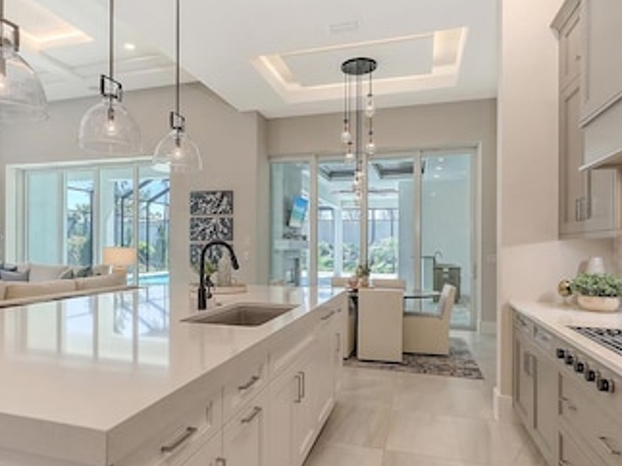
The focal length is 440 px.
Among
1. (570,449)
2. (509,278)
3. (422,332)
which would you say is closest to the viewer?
(570,449)

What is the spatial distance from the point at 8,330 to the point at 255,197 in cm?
507

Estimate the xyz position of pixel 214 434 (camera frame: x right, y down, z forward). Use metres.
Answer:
(-0.28, 0.56, 1.19)

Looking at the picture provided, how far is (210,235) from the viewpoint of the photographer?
257 inches

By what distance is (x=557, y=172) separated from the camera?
3.14 meters

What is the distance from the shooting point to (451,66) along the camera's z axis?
5764mm

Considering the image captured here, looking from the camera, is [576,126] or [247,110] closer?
[576,126]

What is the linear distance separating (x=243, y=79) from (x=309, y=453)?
13.7 ft

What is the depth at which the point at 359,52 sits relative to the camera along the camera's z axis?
5.14 meters

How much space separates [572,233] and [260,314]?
196cm

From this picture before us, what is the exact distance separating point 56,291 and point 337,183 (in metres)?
4.84

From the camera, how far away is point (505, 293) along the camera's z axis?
124 inches

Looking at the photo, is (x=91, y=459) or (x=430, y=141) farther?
(x=430, y=141)

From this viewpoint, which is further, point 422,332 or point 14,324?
point 422,332

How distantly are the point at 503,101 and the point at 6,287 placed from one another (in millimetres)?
3749

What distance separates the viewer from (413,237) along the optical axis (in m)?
6.81

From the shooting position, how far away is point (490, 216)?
6312mm

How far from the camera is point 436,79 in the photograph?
5929 mm

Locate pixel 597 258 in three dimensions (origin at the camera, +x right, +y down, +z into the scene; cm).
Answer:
(175, 18, 297)

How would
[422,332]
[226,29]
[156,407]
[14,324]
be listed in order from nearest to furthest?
1. [156,407]
2. [14,324]
3. [226,29]
4. [422,332]

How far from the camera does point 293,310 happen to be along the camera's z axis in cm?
220

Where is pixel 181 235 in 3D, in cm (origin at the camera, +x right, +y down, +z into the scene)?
(-203, 6, 666)

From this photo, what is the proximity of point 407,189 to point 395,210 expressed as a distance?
354 millimetres
